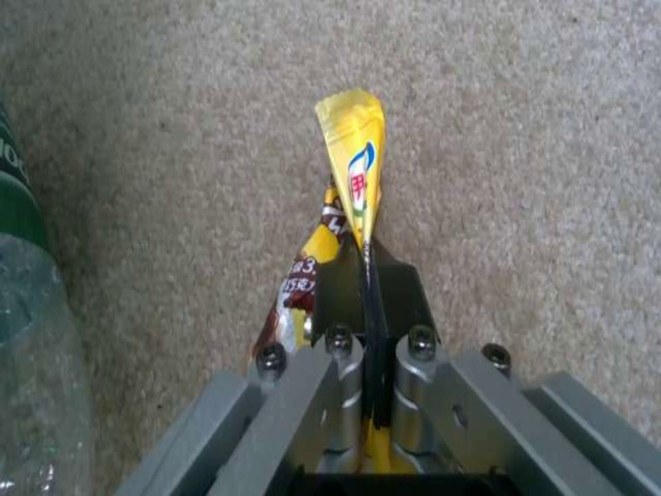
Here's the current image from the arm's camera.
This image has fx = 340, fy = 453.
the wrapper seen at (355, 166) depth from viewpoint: 12.2 cm
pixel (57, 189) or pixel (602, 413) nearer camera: pixel (602, 413)
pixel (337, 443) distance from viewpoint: 9.2 cm
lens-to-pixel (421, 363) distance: 8.6 cm
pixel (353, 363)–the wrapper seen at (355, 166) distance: 5.7 cm
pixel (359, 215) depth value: 12.0 cm
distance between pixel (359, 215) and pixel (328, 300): 2.9 cm
